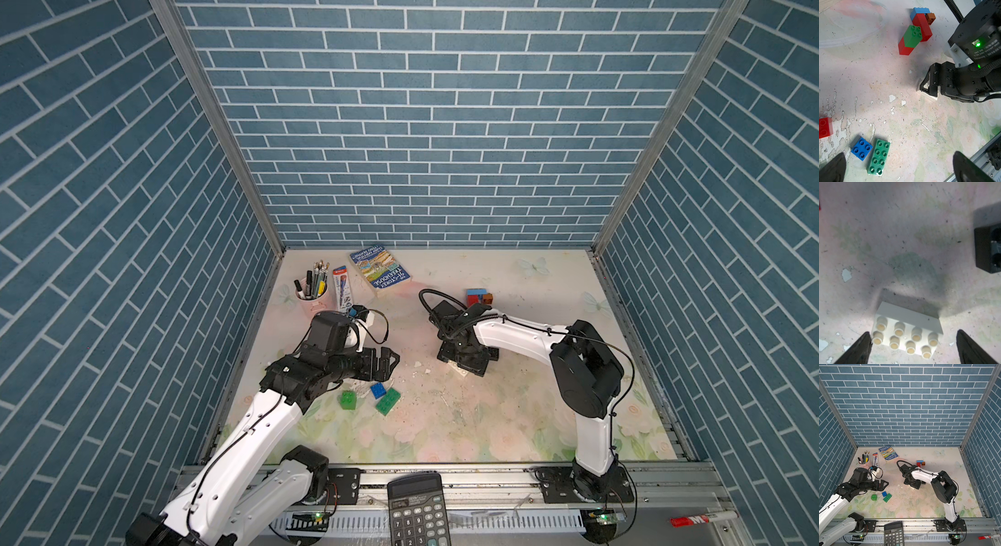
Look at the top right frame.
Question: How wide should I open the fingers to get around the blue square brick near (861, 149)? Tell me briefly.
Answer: Just about 1.3in.

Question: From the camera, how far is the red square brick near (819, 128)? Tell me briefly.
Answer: Estimated at 7.5in.

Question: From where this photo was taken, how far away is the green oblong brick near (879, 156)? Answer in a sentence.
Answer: The camera is 9.2in from the green oblong brick near (879, 156).

